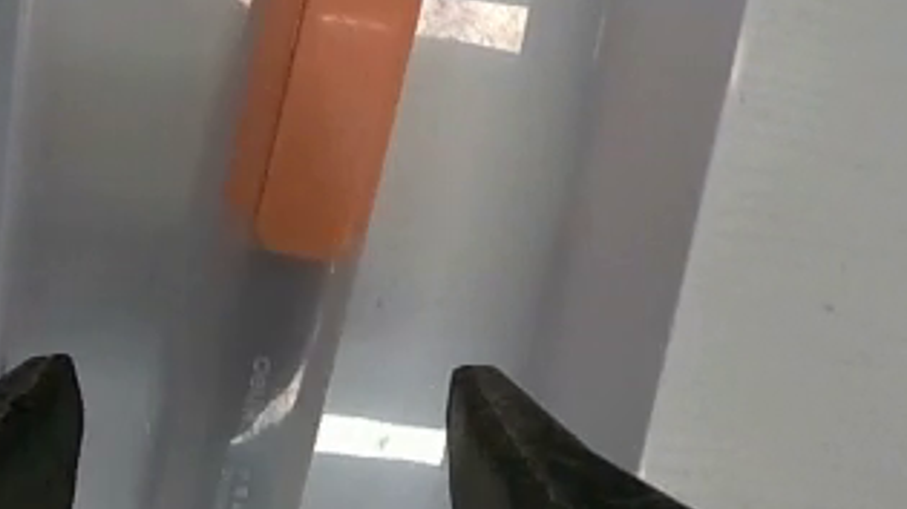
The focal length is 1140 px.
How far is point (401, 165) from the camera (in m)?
0.19
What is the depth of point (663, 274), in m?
0.20
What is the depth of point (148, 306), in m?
0.19
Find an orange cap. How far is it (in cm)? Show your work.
Position in the image: (332, 7)
Edge pixels: (250, 89), (394, 118)
Size in the image = √((394 - 250)² + (118 - 89)²) = 147 px
True size ≈ 2.2 cm
Depth = focal length · true size / size in the image = 1140 · 2.2 / 147 = 17.1 cm
